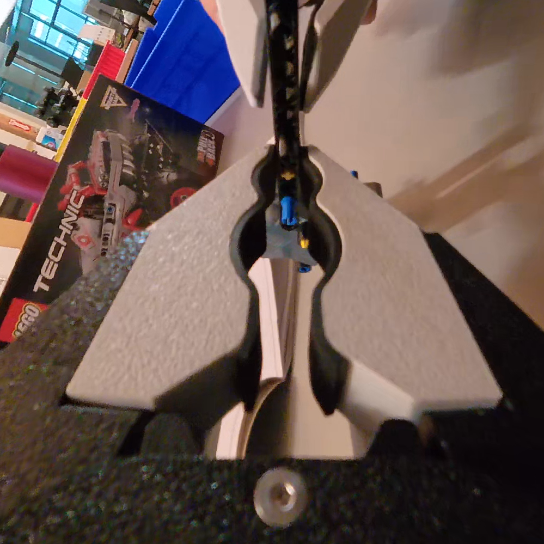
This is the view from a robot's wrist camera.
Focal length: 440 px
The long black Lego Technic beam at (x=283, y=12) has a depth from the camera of 0.095 meters.
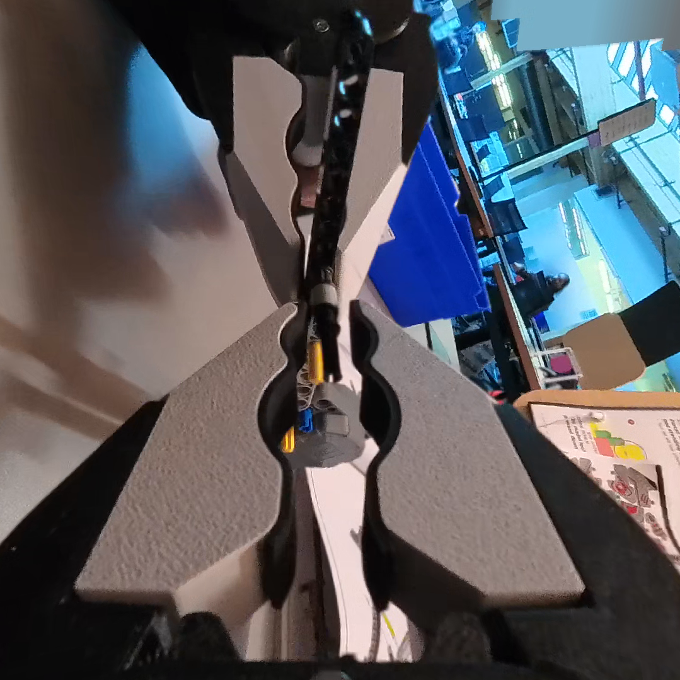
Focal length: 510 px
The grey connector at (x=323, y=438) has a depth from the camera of 0.189 meters.
